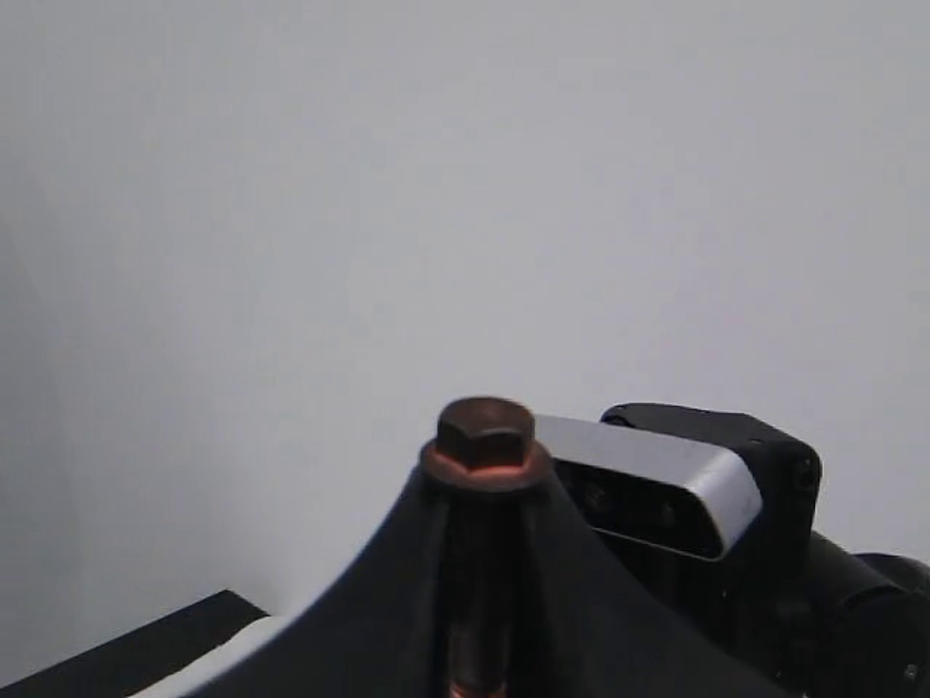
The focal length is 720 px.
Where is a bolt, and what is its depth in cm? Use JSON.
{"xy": [483, 432], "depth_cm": 10.1}
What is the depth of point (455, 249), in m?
0.701
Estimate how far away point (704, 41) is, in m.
0.594
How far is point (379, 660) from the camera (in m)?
0.065
